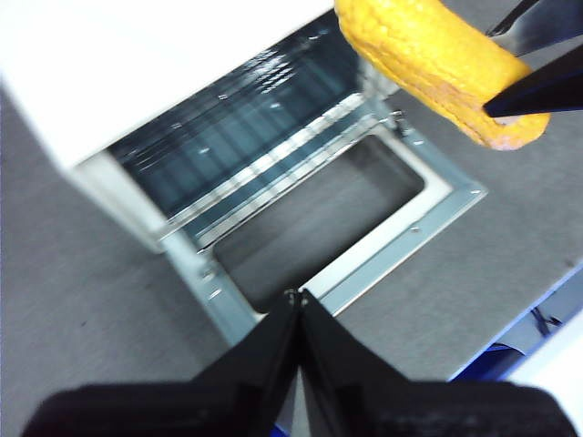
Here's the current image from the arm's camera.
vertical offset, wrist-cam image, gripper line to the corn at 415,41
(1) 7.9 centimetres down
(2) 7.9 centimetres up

2

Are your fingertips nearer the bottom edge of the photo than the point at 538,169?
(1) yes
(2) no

1

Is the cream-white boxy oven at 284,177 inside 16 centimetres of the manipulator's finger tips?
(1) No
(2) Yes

1

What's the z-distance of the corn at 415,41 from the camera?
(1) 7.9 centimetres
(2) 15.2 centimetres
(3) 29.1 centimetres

2

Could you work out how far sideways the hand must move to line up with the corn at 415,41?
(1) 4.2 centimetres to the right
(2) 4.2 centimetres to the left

1

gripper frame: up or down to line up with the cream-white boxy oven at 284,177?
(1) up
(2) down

2

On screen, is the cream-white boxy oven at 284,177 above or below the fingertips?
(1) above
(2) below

1

